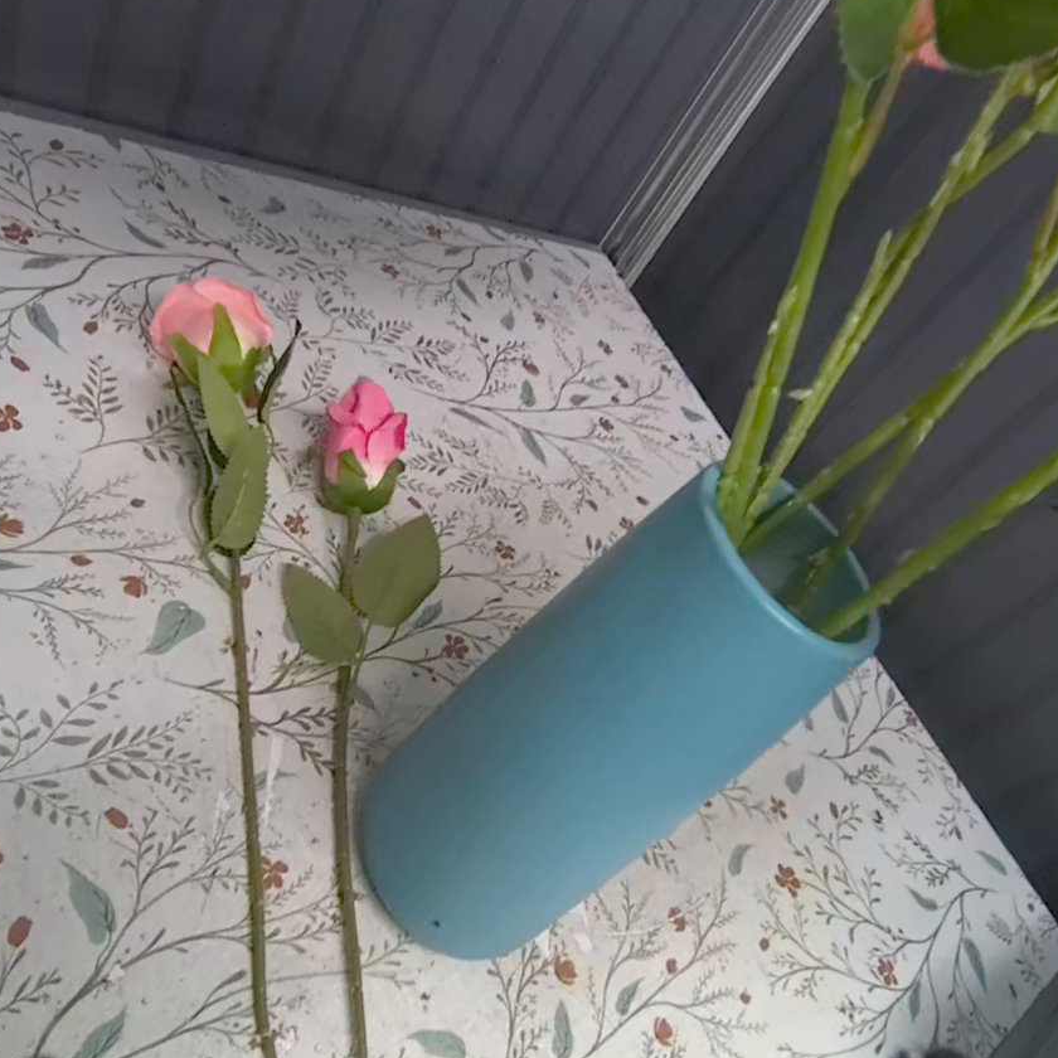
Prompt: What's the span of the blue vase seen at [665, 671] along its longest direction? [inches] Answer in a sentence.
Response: Measured along its longest side, the blue vase seen at [665, 671] is about 8.5 inches.

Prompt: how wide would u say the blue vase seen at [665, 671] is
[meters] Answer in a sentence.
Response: The breadth of the blue vase seen at [665, 671] is about 0.081 meters.

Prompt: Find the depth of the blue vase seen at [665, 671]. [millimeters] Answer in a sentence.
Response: The blue vase seen at [665, 671] lies at roughly 249 millimeters from the camera.

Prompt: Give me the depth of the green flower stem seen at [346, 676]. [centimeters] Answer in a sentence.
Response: From where the picture was taken, the green flower stem seen at [346, 676] is about 41.1 centimeters away.

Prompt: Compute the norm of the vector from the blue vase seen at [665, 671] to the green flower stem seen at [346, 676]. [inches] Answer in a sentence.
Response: distance from the blue vase seen at [665, 671] to the green flower stem seen at [346, 676] is roughly 8.0 inches

